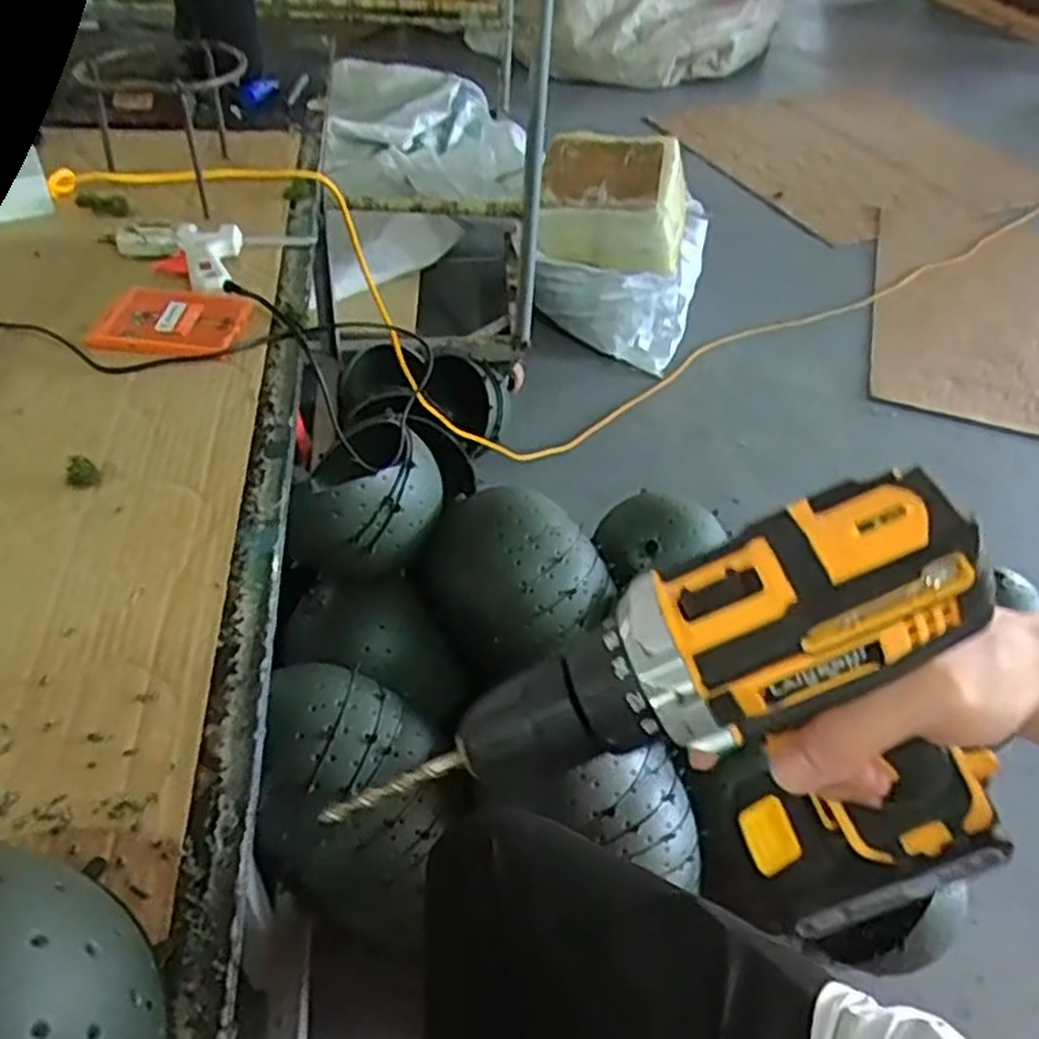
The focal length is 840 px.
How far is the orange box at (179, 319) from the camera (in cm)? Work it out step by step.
Opposite edges: (99, 318), (244, 331)
Physical size ≈ 13.0 cm
Size in the image = √((244 − 99)² + (331 − 318)²) = 146 px
Distance = focal length × physical size / size in the image = 840 × 13.0 / 146 = 74.8 cm
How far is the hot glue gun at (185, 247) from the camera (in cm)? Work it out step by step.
Opposite edges: (116, 247), (243, 247)
Physical size ≈ 12.2 cm
Size in the image = 243 − 116 = 127 px
Distance = focal length × physical size / size in the image = 840 × 12.2 / 127 = 80.7 cm
